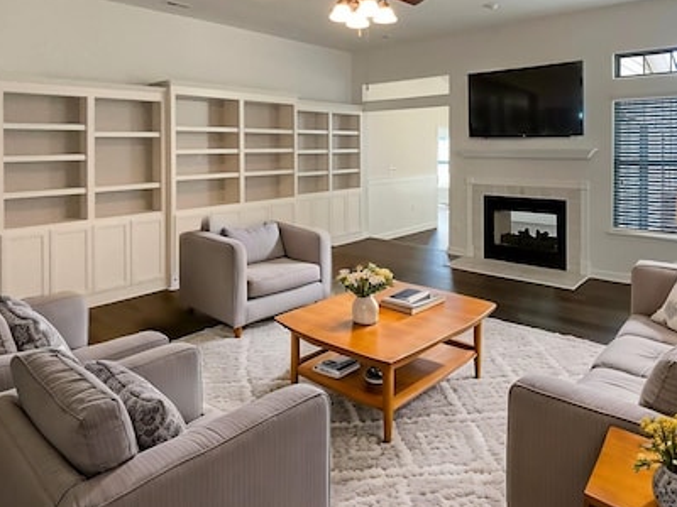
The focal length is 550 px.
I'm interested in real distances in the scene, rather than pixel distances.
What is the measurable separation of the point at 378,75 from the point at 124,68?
3784 mm

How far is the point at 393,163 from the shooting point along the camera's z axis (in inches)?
365

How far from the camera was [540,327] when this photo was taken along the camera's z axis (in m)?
4.56

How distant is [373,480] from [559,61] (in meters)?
5.50

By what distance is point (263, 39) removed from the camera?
7.13 meters

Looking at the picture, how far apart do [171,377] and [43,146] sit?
4095 millimetres

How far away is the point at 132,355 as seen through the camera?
7.74 feet

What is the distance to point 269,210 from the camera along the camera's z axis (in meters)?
6.97

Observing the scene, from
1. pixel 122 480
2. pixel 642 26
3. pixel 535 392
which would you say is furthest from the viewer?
pixel 642 26

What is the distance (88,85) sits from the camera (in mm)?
5179

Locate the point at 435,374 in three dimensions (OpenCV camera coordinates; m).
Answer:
(0.58, 0.71, 3.25)

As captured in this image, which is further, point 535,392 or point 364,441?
point 364,441

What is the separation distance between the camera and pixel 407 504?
2.38 meters

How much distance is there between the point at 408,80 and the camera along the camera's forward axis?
7.86m

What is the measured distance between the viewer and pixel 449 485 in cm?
250

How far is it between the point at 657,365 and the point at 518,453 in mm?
519

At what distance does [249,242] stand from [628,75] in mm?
4474

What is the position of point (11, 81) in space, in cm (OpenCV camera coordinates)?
(-279, -147, 470)

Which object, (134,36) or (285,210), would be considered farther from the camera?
(285,210)

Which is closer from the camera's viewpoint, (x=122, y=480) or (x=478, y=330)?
(x=122, y=480)

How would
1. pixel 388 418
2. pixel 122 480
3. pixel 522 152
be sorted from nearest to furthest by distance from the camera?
pixel 122 480
pixel 388 418
pixel 522 152

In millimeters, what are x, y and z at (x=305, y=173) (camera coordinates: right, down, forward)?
(-459, -1137, 7661)

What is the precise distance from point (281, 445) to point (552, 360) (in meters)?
2.68
